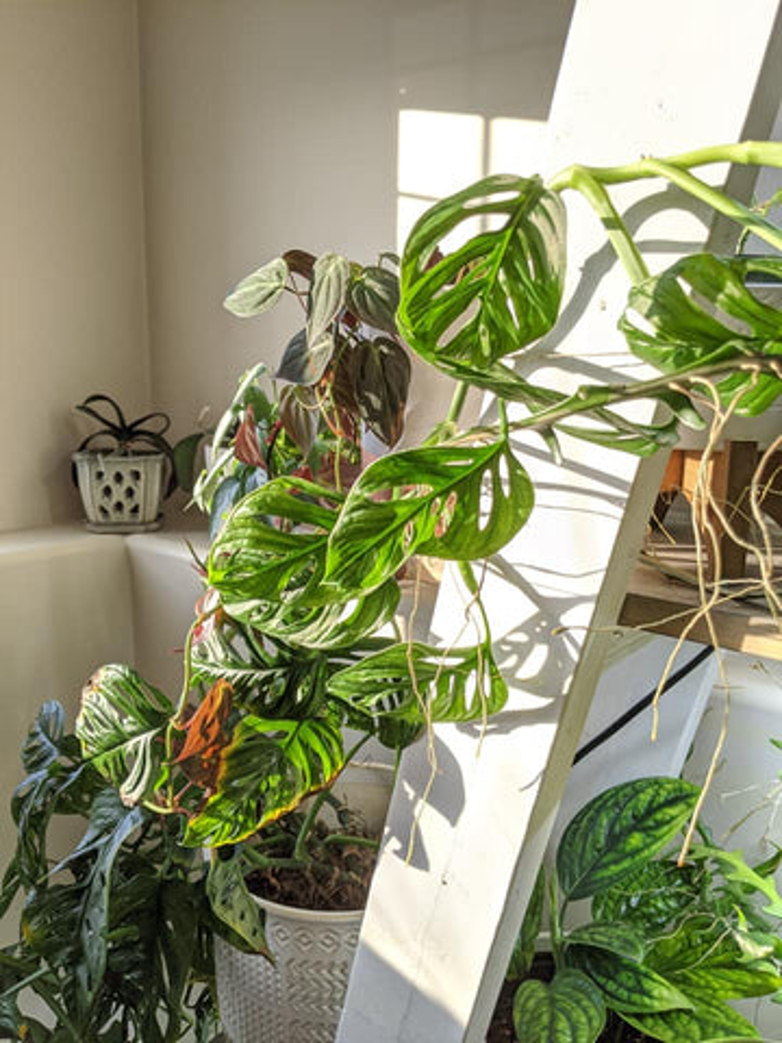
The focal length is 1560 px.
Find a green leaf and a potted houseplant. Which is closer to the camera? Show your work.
Green leaf: pixel (426, 511), depth ≈ 111.4 cm
Potted houseplant: pixel (129, 468), depth ≈ 206.0 cm
Comparison: 111.4 < 206.0
Closer: green leaf
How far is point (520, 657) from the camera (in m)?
1.20
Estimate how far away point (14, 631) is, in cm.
195.9
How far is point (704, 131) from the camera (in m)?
1.11
